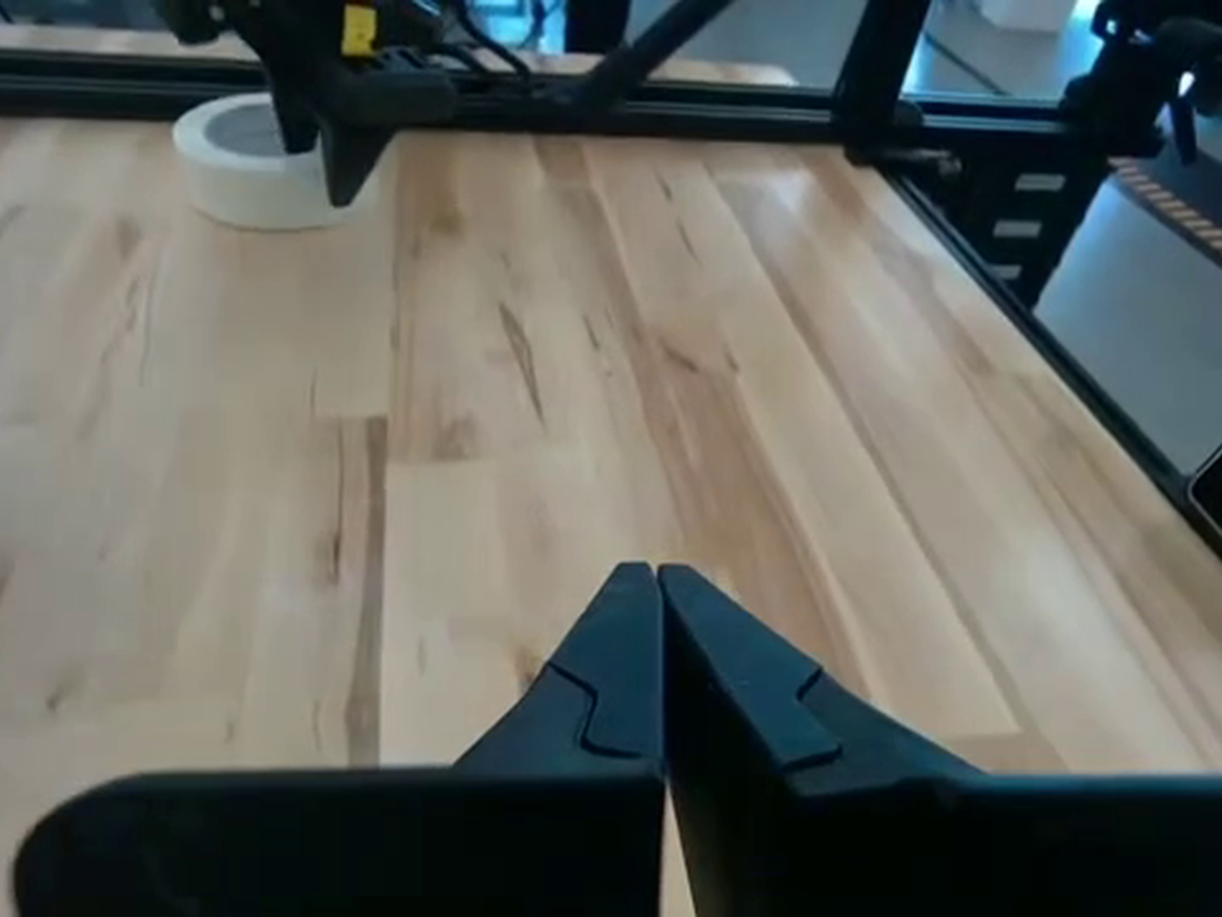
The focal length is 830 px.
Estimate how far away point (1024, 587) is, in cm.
34.1
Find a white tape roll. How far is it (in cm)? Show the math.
Position in the image: (255, 187)
Edges: (187, 114), (320, 225)
Apparent span = sqrt((320 - 187)^2 + (225 - 114)^2) = 173 px
Physical span ≈ 10.6 cm
Depth = focal length * physical span / apparent span = 830 * 10.6 / 173 = 50.9 cm
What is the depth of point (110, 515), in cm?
31.8
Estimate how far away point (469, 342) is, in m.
0.424
